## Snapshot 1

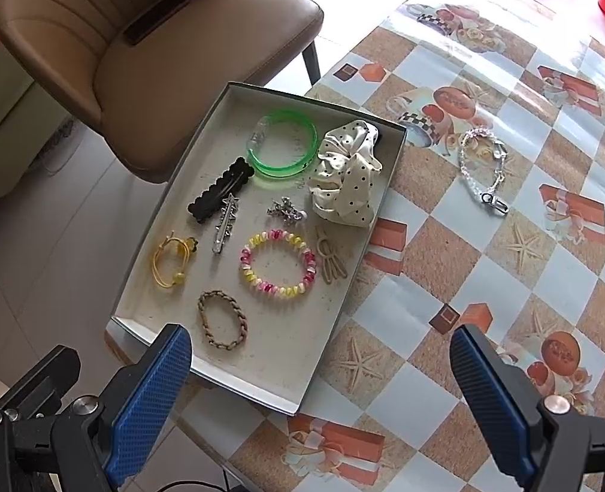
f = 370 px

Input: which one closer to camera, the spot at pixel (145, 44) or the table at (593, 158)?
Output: Comparing how far the spot at pixel (145, 44) and the table at (593, 158) are from the camera, the nearer is the table at (593, 158).
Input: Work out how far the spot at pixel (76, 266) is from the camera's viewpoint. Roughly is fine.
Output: The camera is separated from the spot at pixel (76, 266) by 1069 millimetres.
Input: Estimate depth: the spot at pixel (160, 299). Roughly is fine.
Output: The camera is separated from the spot at pixel (160, 299) by 371 millimetres.
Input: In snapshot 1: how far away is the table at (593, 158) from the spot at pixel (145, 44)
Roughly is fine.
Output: The distance separating the spot at pixel (145, 44) and the table at (593, 158) is roughly 836 millimetres.
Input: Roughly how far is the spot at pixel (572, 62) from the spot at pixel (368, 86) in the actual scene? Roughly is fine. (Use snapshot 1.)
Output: Going straight from the spot at pixel (572, 62) to the spot at pixel (368, 86) covers 307 millimetres.
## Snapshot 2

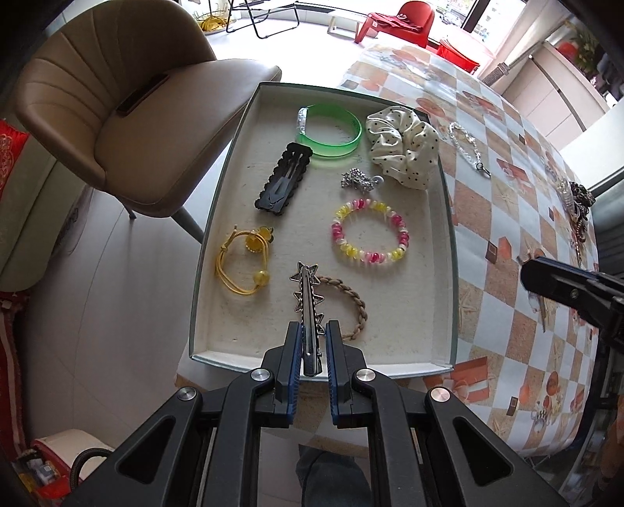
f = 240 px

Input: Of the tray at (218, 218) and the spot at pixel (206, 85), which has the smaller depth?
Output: Of the tray at (218, 218) and the spot at pixel (206, 85), the lower depth value goes to the tray at (218, 218).
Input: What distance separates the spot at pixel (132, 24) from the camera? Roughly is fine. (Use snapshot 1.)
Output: From where the picture was taken, the spot at pixel (132, 24) is about 682 millimetres away.
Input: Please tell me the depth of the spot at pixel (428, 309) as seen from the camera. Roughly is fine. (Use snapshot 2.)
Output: From the lens, the spot at pixel (428, 309) is about 212 millimetres away.
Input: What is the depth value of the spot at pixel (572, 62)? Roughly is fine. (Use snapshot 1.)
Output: The image puts the spot at pixel (572, 62) at a depth of 363 millimetres.
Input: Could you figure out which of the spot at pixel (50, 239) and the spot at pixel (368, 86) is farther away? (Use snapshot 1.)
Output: Of the spot at pixel (50, 239) and the spot at pixel (368, 86), the one sitting further away is the spot at pixel (50, 239).
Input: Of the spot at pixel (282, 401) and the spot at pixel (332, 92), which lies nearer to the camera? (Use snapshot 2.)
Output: Looking at the spot at pixel (282, 401) and the spot at pixel (332, 92), what sits nearer the lens is the spot at pixel (282, 401).
